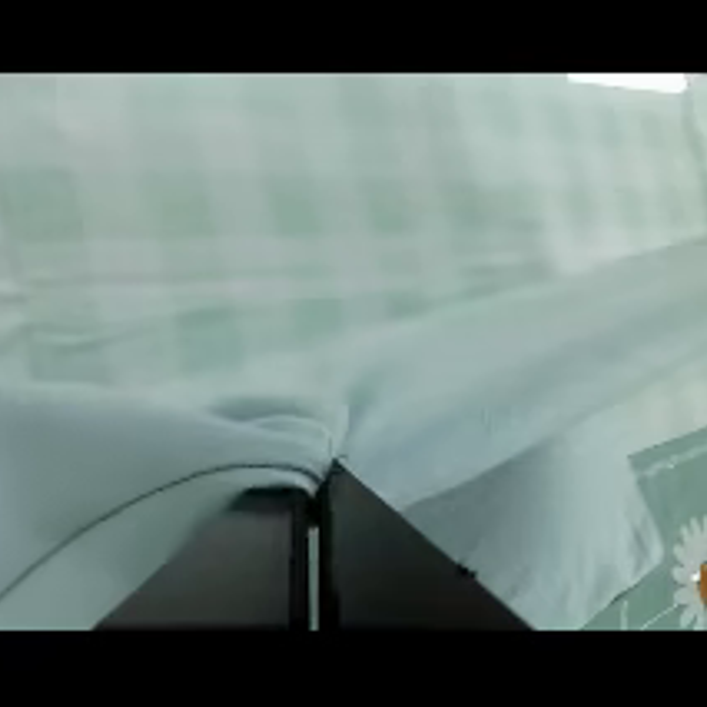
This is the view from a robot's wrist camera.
Input: Depth of the spot at pixel column 585, row 141 from the viewer?
Output: 68.6 cm
Input: Ranking the spot at pixel column 260, row 151 and the spot at pixel column 64, row 267 by distance from the camera, which comes out farther?
Output: the spot at pixel column 260, row 151
Input: Please tell me the depth of the spot at pixel column 237, row 224 as seen from the camera.
Output: 45.5 cm
Input: What distance separates the spot at pixel column 64, row 267 from the spot at pixel column 260, row 151?
Output: 14.9 cm
